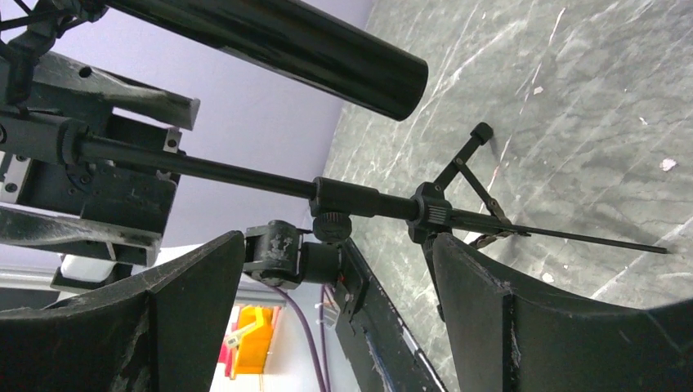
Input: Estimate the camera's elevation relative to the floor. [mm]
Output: 214 millimeters.
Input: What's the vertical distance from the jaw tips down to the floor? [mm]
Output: 162 millimeters.
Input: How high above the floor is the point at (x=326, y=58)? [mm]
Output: 176 millimeters.
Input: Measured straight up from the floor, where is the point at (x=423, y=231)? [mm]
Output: 83 millimeters.
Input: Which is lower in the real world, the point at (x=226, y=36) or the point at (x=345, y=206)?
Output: The point at (x=345, y=206).
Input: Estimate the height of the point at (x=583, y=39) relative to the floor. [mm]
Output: 0 millimeters.
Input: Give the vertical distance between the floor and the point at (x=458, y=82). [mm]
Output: 0 millimeters.
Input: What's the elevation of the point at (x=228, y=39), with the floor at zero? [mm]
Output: 221 millimeters.
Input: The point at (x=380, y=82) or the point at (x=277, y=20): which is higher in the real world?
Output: The point at (x=277, y=20).
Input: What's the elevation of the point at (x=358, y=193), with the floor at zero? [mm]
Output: 135 millimeters.
